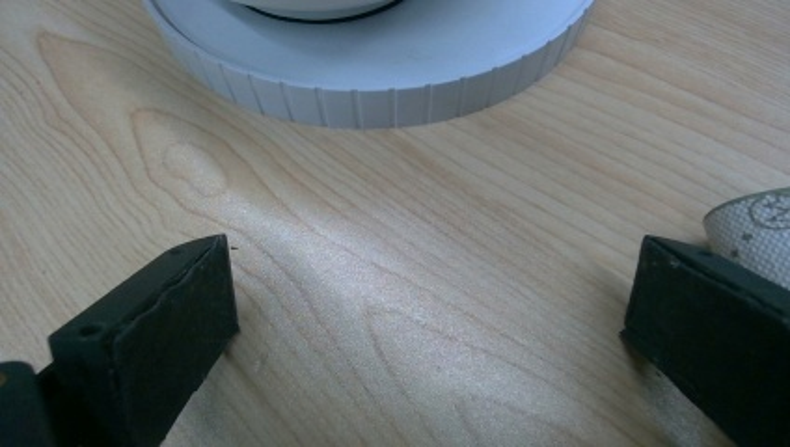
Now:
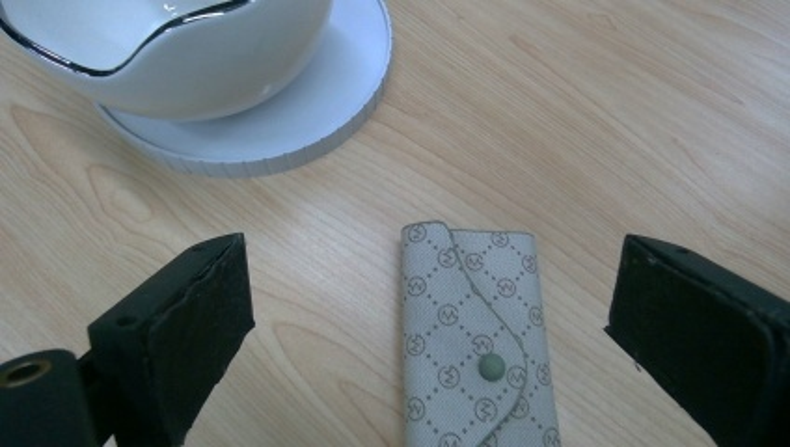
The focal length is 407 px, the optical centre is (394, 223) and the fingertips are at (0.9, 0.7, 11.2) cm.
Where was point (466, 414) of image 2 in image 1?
out of view
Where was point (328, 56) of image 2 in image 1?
out of view
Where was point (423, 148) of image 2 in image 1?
[677, 87]
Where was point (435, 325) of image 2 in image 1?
out of view
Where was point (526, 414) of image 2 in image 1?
out of view
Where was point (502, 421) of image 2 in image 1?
out of view
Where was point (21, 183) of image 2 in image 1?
[30, 134]
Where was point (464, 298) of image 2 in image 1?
out of view
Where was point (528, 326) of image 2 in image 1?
out of view
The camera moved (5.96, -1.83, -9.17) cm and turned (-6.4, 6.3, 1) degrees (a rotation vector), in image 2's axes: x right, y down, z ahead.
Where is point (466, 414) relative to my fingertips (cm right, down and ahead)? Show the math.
Match in image 1: out of view, so can't triangulate
Depth ~ 15.4 cm
Right of the camera = (x - centre x) * depth / focal length = (466 - 394) * 15.4 / 407 = 2.7 cm
Down from the camera = (y - centre y) * depth / focal length = (414 - 223) * 15.4 / 407 = 7.2 cm
Offset = (right, down, depth) - fingertips = (2.7, 7.2, 15.4) - (0.9, 0.7, 11.2) = (1.8, 6.5, 4.2) cm
Between the fingers? no
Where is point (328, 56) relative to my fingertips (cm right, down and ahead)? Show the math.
Match in image 1: out of view, so can't triangulate
Depth ~ 22.4 cm
Right of the camera = (x - centre x) * depth / focal length = (328 - 394) * 22.4 / 407 = -3.6 cm
Down from the camera = (y - centre y) * depth / focal length = (56 - 223) * 22.4 / 407 = -9.2 cm
Offset = (right, down, depth) - fingertips = (-3.6, -9.2, 22.4) - (0.9, 0.7, 11.2) = (-4.5, -9.9, 11.2) cm
Between the fingers? no
